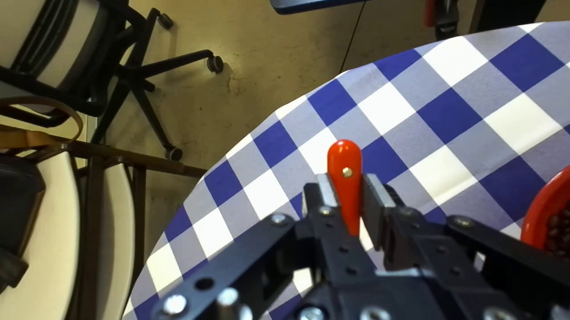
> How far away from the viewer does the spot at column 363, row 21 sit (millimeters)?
The spot at column 363, row 21 sits about 1172 millimeters away.
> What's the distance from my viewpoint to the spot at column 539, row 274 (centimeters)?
I'd say 9.7 centimeters.
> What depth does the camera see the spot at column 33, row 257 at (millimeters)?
Roughly 742 millimeters.
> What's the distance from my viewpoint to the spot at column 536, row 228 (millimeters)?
I'd estimate 236 millimeters.
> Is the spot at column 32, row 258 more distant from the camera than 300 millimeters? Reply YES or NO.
YES
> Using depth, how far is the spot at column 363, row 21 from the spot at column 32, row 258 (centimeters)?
About 119.9 centimeters apart.
